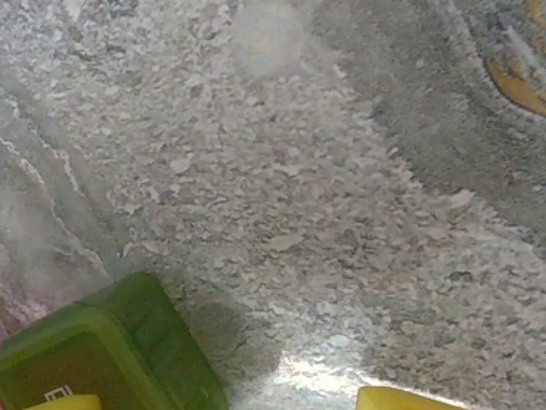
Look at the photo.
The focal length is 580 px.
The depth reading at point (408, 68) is 3.5 inches.
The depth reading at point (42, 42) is 4.0 inches.
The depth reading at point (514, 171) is 3.5 inches.
